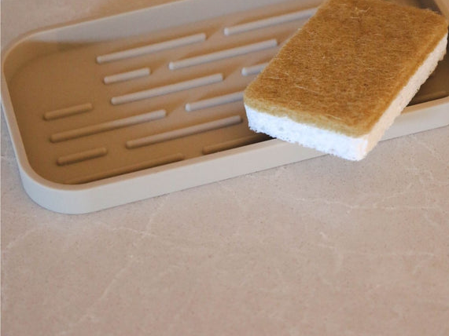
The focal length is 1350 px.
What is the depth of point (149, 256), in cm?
60.2
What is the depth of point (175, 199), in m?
0.63
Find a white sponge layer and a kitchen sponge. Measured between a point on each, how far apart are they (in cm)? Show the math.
White sponge layer: at (340, 139), depth: about 61.8 cm
Kitchen sponge: at (346, 74), depth: about 64.2 cm
Offset in the image plane: about 2.9 cm
Depth offset = 64.2 - 61.8 = 2.4 cm
Straight-line distance = sqrt(offset in the image plane^2 + depth offset^2) = sqrt(2.9^2 + 2.4^2) = 3.8 cm
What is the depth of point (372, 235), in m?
0.61
